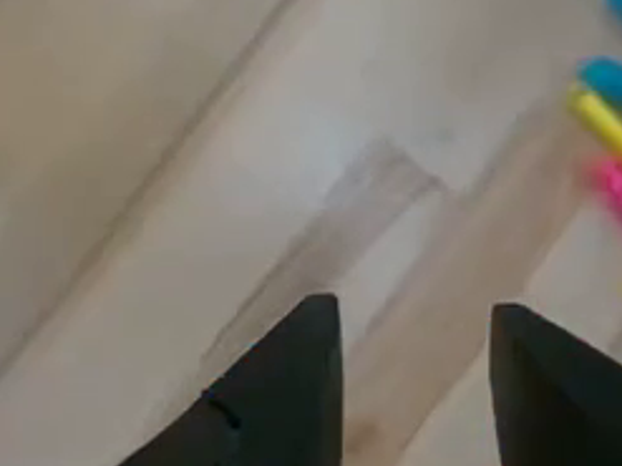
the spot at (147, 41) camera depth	12 inches
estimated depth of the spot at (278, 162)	12 inches
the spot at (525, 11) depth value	13 inches
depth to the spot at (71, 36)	12 inches
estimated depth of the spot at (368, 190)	12 inches
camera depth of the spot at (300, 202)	12 inches
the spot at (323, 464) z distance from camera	3 inches
